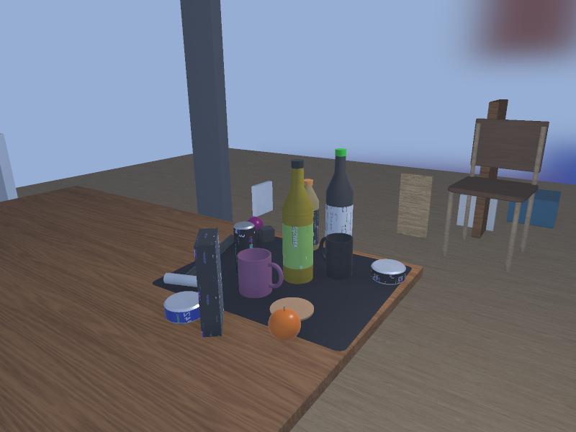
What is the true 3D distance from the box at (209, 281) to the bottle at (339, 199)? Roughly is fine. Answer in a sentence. It's about 473 mm.
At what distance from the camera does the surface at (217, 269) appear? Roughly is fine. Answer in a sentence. The depth is 796 mm.
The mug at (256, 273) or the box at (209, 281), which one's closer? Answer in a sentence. Pretty sure it's the box.
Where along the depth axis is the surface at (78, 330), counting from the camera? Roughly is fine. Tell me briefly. Somewhere near 847 mm.
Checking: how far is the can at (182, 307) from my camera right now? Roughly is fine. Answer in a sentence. It's roughly 860 mm from the lens.
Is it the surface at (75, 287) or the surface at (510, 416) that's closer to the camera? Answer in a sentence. The nearer one is the surface at (75, 287).
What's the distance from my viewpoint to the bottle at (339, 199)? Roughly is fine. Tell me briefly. 1119 mm or so.
